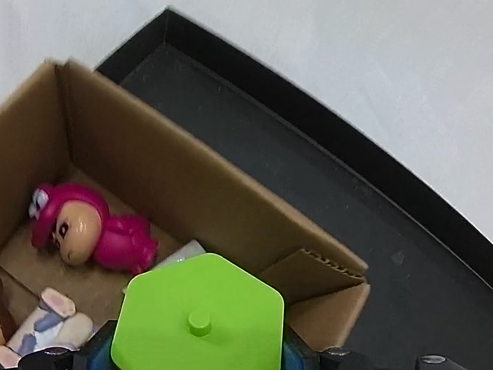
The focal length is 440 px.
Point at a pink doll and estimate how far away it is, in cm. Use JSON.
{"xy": [71, 215], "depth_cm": 20.5}
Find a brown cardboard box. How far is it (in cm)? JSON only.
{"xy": [67, 124], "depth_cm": 20.6}
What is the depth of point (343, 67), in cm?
33.6
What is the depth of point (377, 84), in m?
0.338
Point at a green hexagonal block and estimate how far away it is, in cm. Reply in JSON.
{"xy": [199, 330], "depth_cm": 12.2}
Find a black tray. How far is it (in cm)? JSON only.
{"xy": [446, 293], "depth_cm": 28.2}
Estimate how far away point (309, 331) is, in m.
0.183
